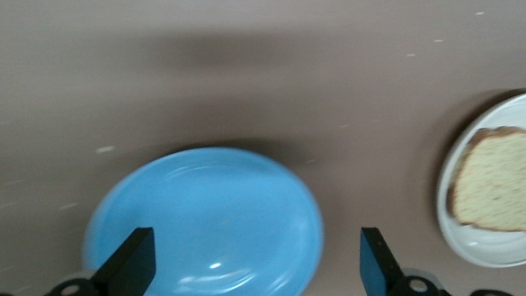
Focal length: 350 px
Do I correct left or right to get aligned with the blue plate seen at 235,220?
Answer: Easy: left.
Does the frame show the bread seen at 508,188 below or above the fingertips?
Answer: The bread seen at 508,188 appears above the fingertips in the frame.
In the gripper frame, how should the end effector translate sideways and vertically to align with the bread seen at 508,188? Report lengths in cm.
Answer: The gripper should go 25.4 centimetres right and 4.7 centimetres down.
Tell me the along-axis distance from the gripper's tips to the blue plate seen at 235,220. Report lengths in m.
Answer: Roughly 0.156 metres.
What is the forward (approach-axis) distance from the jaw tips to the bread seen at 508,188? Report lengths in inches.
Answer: Around 8.0 inches to go.
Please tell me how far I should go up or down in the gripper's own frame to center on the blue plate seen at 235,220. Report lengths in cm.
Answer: The gripper should go 6.2 centimetres down.
